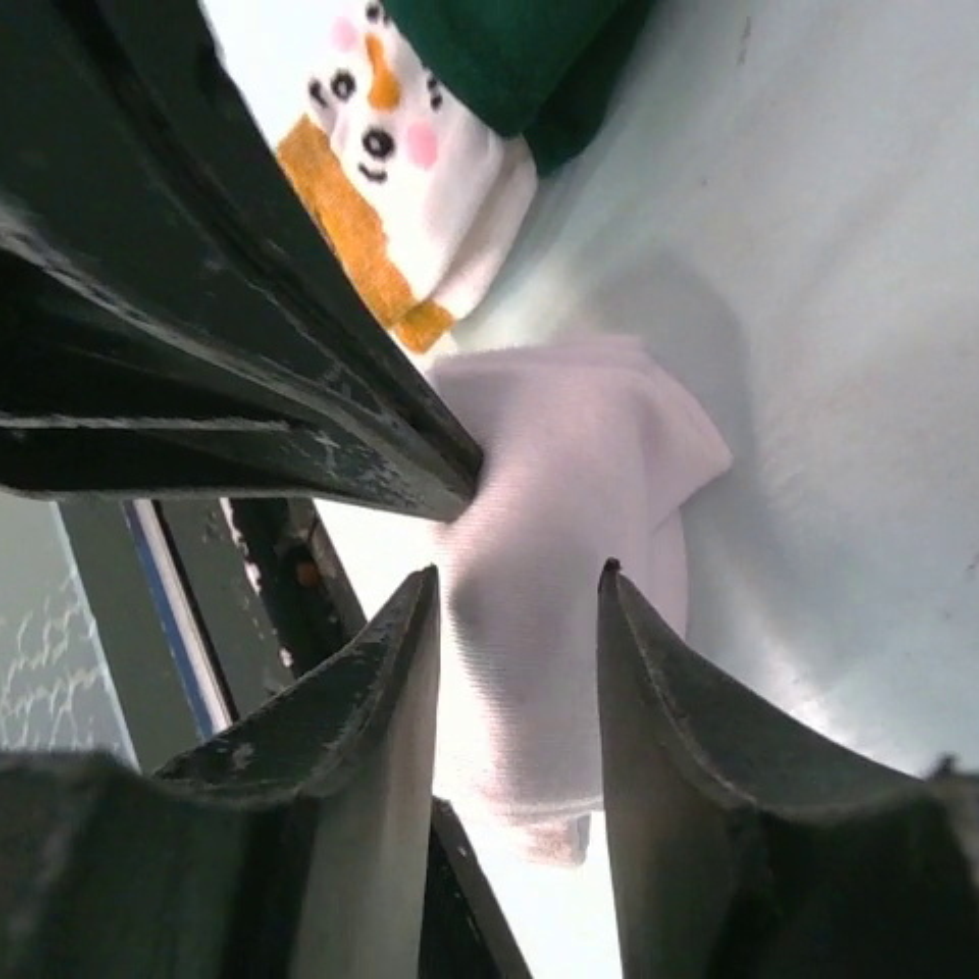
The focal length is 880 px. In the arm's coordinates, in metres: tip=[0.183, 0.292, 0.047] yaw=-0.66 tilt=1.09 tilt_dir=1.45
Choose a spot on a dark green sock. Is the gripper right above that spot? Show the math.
Dark green sock: at (531, 56)
Where the gripper would land: (520, 589)
Gap right in the picture ≈ -0.014 m
Gap up in the picture ≈ 0.099 m
Picture right, in the arm's axes = (cos(yaw), sin(yaw)) = (cos(-0.66), sin(-0.66)) = (0.790, -0.613)
Picture up, in the arm's axes = (-sin(yaw), cos(yaw)) = (0.613, 0.790)
Move = gap right × picture right + gap up × picture up = -0.014 × (0.790, -0.613) + 0.099 × (0.613, 0.790) = (0.050, 0.087) m
Goal = tip + move = (0.183, 0.292) + (0.050, 0.087) = (0.233, 0.379) m
Distance to move = √(0.050² + 0.087²) = 0.100 m
Lined up (within 0.02 m)? 0.100 ≥ 0.02, so no
